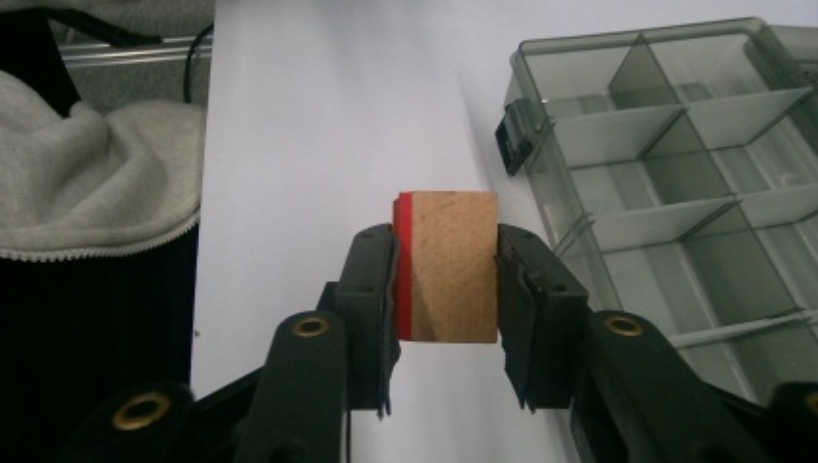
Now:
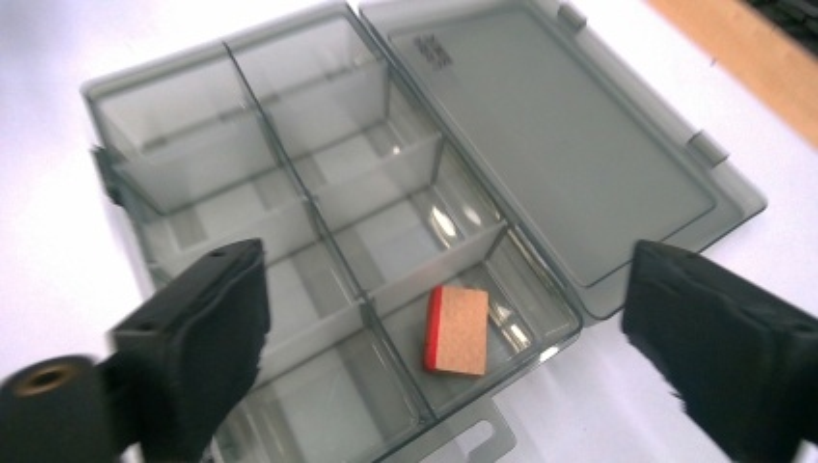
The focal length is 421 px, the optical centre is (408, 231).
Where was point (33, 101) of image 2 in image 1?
[418, 44]
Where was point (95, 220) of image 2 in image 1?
[466, 160]
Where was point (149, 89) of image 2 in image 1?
[561, 58]
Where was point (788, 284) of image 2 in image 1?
out of view
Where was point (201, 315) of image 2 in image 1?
on the gripper
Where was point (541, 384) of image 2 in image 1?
out of view
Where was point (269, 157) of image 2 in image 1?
[639, 148]
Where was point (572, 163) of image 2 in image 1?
out of view
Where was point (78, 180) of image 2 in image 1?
[452, 120]
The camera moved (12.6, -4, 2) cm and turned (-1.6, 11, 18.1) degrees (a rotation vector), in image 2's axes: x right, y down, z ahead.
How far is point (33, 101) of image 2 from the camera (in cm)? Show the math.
In image 1: (418, 44)
Lens distortion: small
Without the rotation = (418, 44) rotated by (1.6, -11, -18.1) degrees = (274, 44)
Parallax in x = 274 − 33 = 241 px
Pixels from centre = 274 − 408 = -134 px
Depth = (focal length × move right − pixels from centre × move ahead) ÷ parallax = (421 × 12.6 − (-134) × 2) ÷ 241 = (5304.6 − (-268)) ÷ 241 = 5572.6 ÷ 241 = 23.1 cm
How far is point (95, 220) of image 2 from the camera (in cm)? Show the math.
In image 1: (466, 160)
Lens distortion: small
Without the rotation = (466, 160) rotated by (1.6, -11, -18.1) degrees = (359, 146)
Parallax in x = 359 − 95 = 264 px
Pixels from centre = 359 − 408 = -49 px
Depth = (focal length × move right − pixels from centre × move ahead) ÷ parallax = (421 × 12.6 − (-49) × 2) ÷ 264 = (5304.6 − (-98)) ÷ 264 = 5402.6 ÷ 264 = 20.5 cm
